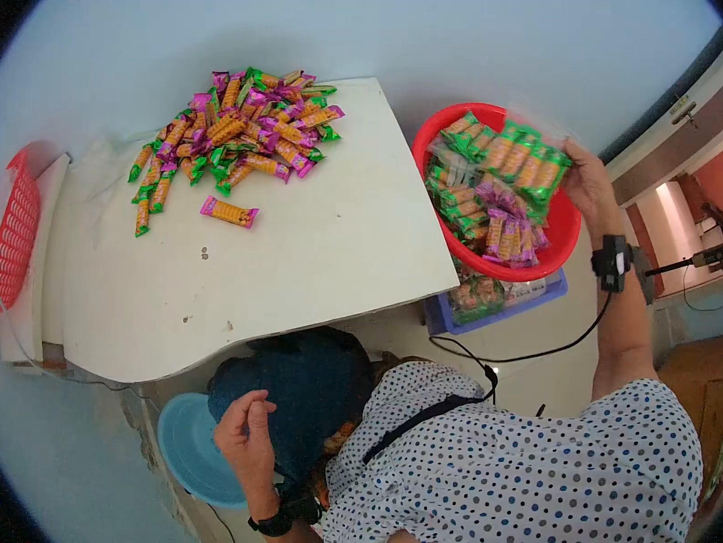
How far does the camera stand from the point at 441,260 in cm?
36.2

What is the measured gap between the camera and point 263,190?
380 millimetres

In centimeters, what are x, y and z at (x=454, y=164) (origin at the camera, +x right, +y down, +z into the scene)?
(17.5, -20.2, 48.0)

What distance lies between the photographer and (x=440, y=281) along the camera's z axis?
35.6cm

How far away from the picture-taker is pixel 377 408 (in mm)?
395

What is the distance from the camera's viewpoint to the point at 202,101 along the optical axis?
31.3 cm

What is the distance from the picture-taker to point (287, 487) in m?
0.381

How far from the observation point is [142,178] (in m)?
0.367

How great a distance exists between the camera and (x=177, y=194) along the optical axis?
370 millimetres

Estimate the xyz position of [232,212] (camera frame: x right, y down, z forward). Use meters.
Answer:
(-0.179, -0.080, 0.351)

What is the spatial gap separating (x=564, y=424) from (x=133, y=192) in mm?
679

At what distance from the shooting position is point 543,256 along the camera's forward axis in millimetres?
441

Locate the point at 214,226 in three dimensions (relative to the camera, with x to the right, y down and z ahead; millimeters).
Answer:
(-215, -64, 362)

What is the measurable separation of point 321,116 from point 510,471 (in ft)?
1.597
